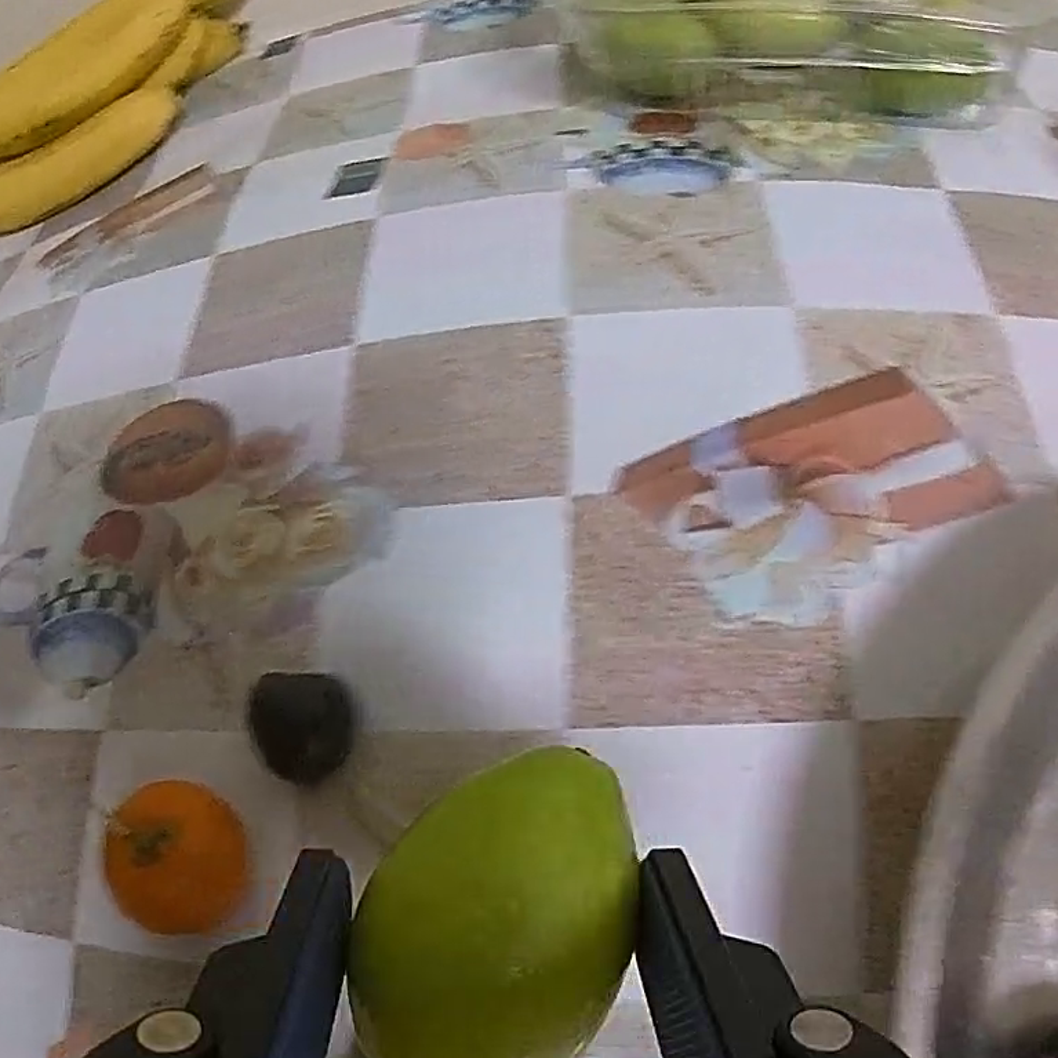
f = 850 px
Confirm or deny: the dark round fruit at [298, 712] is wider than 6 cm. Reply YES or NO.
NO
How far away does the dark round fruit at [298, 712] sit from the point where this was shot, in centimeters? Tell me briefly.
Depth: 18.8 cm.
